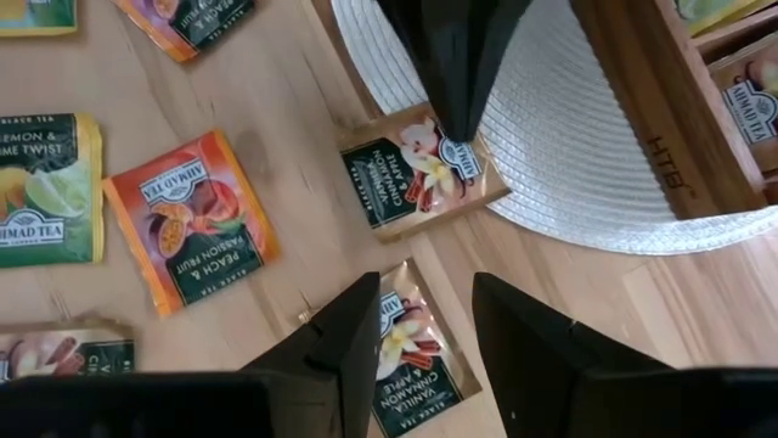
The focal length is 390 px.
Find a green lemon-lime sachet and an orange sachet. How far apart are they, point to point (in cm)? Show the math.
Green lemon-lime sachet: pixel (44, 189), depth ≈ 19.1 cm
Orange sachet: pixel (193, 225), depth ≈ 19.6 cm
Offset across the image ≈ 7.4 cm
Depth offset = 19.6 - 19.1 = 0.5 cm
Total distance = sqrt(offset across the image^2 + depth offset^2) = sqrt(7.4^2 + 0.5^2) = 7.4 cm
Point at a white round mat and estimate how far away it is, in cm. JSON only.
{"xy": [548, 145], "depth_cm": 22.1}
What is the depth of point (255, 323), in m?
0.197
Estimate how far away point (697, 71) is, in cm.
18.0
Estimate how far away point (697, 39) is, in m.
0.188
